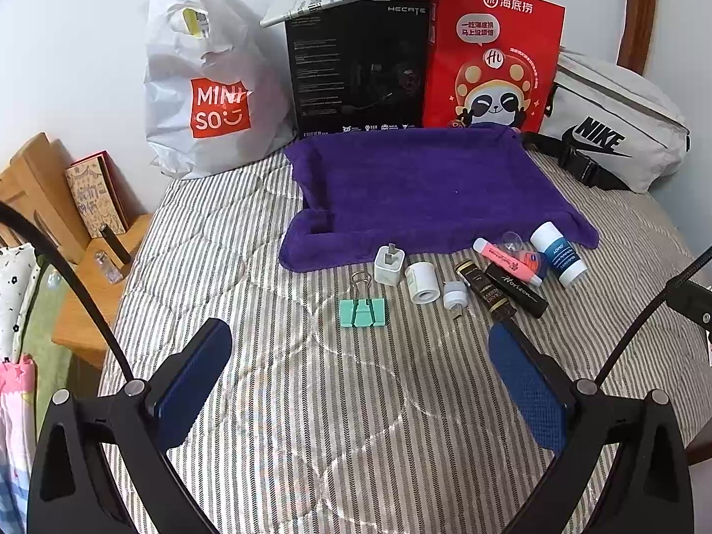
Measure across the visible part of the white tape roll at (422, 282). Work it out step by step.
Physical size: about 4.1 cm
Edge pixels: (417, 262), (427, 303)
Size in the image = sqrt((427 - 417)^2 + (303 - 262)^2) = 42 px
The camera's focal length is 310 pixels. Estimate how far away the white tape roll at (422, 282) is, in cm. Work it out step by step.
Distance from the camera = focal length * physical size / size in the image = 310 * 4.1 / 42 = 30.3 cm
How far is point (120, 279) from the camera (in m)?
0.510
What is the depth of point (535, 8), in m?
0.326
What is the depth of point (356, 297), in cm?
29.8
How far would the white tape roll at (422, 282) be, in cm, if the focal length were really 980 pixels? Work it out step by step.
Distance from the camera = focal length * physical size / size in the image = 980 * 4.1 / 42 = 95.7 cm
